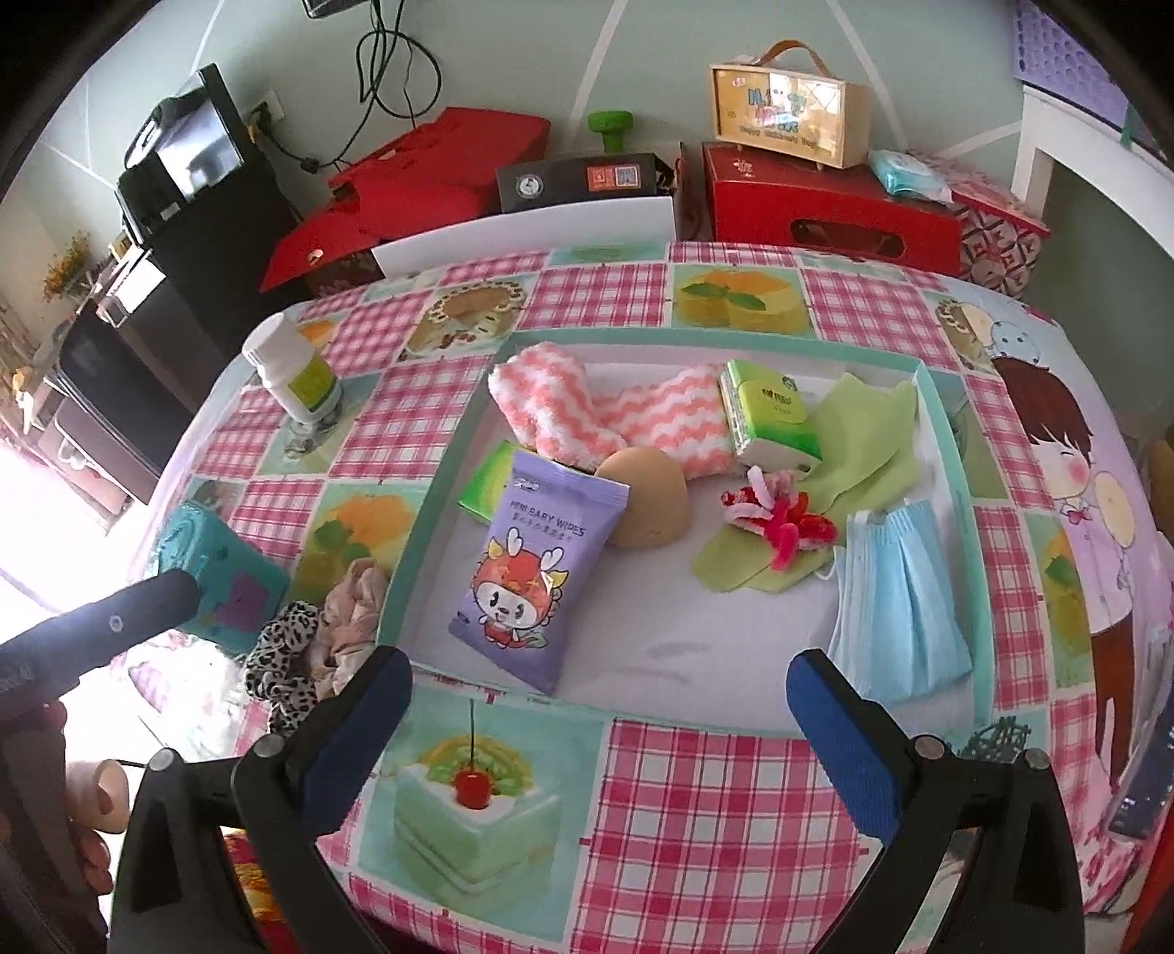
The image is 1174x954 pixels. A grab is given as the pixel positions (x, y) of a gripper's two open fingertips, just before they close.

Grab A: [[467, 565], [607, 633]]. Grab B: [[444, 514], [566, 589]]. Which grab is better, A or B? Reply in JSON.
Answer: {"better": "A", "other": "finger_hits_object"}

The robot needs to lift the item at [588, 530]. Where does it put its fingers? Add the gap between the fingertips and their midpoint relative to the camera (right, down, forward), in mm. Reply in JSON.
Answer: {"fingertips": [[474, 542], [621, 613]], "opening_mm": 89, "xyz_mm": [-26, 28, 219]}

